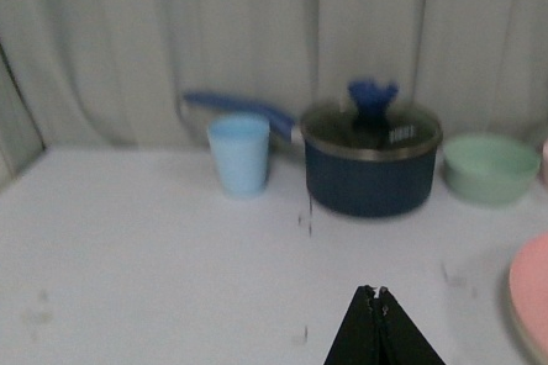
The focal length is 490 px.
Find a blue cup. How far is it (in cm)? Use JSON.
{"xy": [237, 136], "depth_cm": 63.1}
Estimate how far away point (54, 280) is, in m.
0.494
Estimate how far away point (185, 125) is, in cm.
68.9
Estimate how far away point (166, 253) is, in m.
0.530
